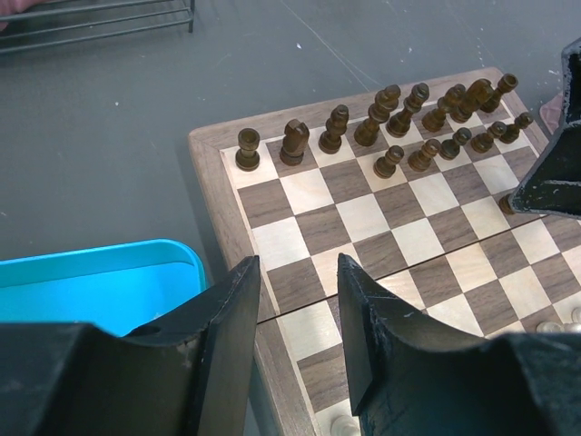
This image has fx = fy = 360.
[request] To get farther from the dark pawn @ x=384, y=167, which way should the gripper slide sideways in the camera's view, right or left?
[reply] Left.
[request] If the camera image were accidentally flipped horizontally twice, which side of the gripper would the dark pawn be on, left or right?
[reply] Right.
